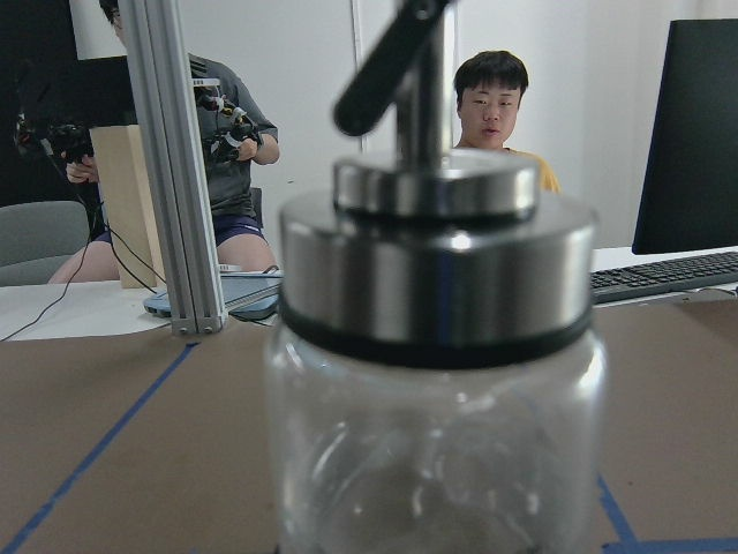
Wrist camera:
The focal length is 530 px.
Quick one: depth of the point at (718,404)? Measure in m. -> 0.453
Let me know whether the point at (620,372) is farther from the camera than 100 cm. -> No
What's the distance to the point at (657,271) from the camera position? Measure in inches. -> 42.4
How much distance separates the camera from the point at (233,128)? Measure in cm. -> 132.7
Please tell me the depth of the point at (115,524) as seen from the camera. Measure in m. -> 0.367
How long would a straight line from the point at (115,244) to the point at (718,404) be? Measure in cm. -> 130.1
